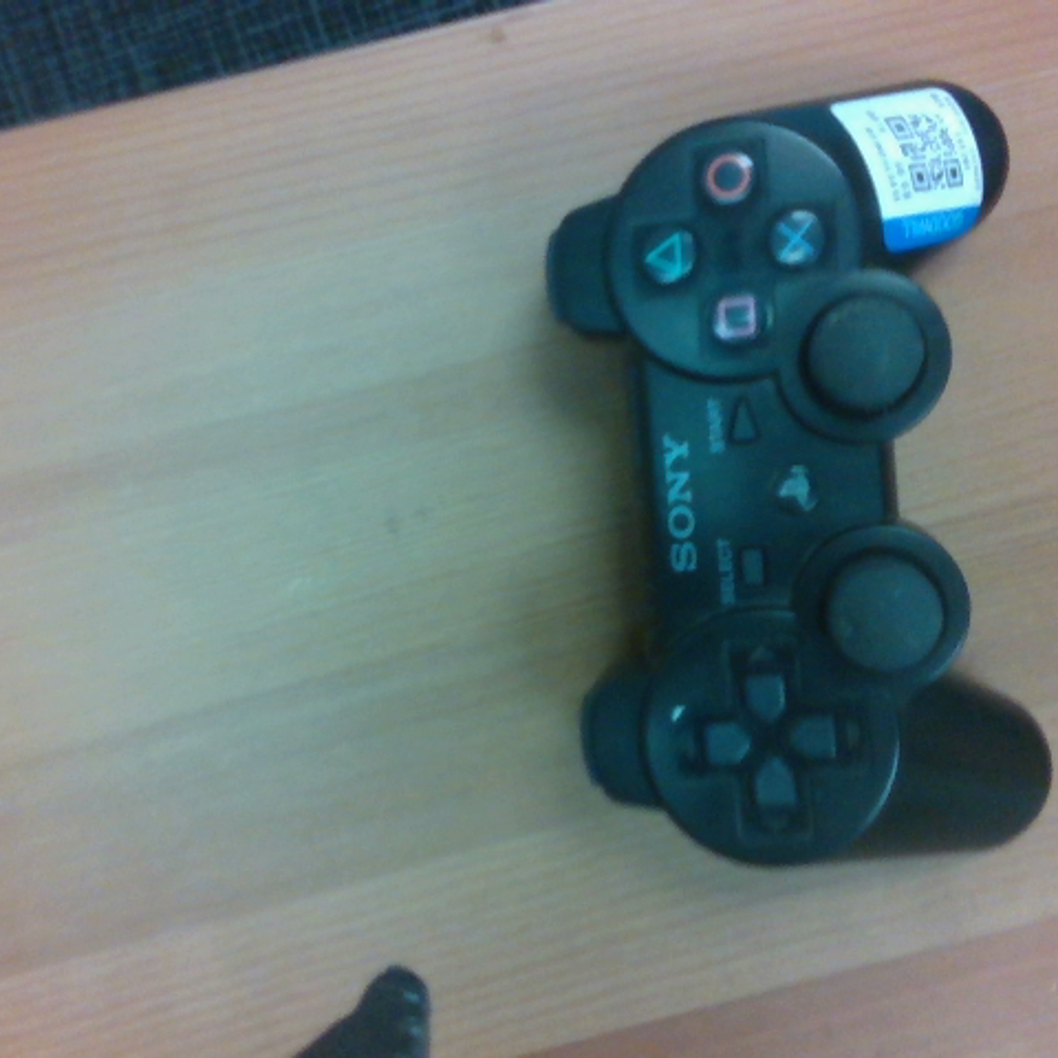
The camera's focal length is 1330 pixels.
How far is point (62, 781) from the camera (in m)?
0.279
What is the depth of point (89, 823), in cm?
27.9
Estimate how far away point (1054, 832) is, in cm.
28.4
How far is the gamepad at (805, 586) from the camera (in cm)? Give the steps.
True span ≈ 13.4 cm
Edges: (769, 111), (826, 856)
Span in the image = sqrt((826 - 769)^2 + (856 - 111)^2) = 747 px
Distance = focal length * true span / span in the image = 1330 * 13.4 / 747 = 23.9 cm
